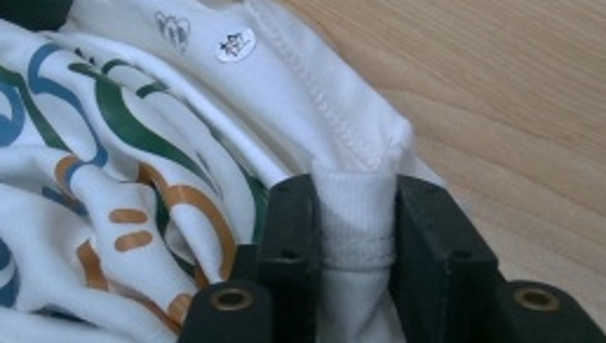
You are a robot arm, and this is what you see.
[request] Determine the distance from the surface at x=539, y=325 to the surface at x=130, y=5. A rough figure will do.
[reply] 121 mm.
[request] Determine the distance from the surface at x=543, y=175 to the surface at x=69, y=8. A rough figure will do.
[reply] 144 mm.
[request] Determine the distance from the surface at x=41, y=189 to the surface at x=398, y=66. A rough figure will do.
[reply] 109 mm.
[request] the depth at the surface at x=543, y=175? A rough figure will do.
[reply] 138 mm.
